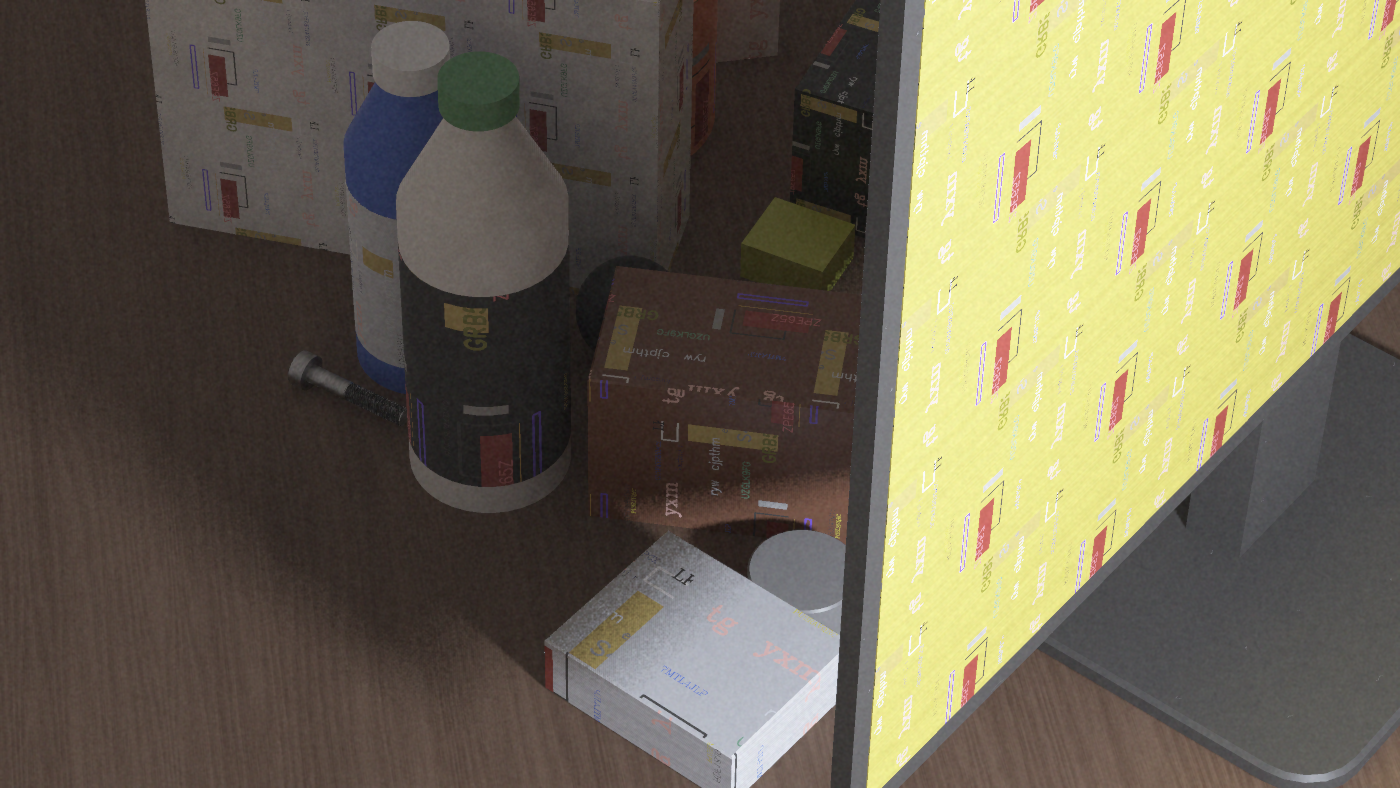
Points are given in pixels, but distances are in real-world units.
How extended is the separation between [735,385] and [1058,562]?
0.658 feet

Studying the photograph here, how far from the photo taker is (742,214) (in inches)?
64.64

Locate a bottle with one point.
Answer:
[485,299]

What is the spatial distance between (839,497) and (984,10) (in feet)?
1.498

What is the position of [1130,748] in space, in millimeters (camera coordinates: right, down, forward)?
(162, 133, 1435)

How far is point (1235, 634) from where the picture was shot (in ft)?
4.801

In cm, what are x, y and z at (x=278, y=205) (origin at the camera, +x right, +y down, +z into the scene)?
(-17.8, -7.9, 160.9)

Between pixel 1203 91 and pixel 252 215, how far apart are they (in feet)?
1.761

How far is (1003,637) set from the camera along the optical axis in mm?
1293

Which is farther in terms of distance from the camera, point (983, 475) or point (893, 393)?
point (983, 475)

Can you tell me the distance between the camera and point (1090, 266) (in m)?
1.201

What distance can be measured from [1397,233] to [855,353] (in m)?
0.211

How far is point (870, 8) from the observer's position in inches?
64.10

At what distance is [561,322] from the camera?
1.468m

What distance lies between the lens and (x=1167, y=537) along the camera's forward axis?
1499 mm

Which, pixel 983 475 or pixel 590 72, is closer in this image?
pixel 983 475

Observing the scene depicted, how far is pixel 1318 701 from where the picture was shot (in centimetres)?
144.0

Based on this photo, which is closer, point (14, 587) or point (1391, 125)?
point (1391, 125)
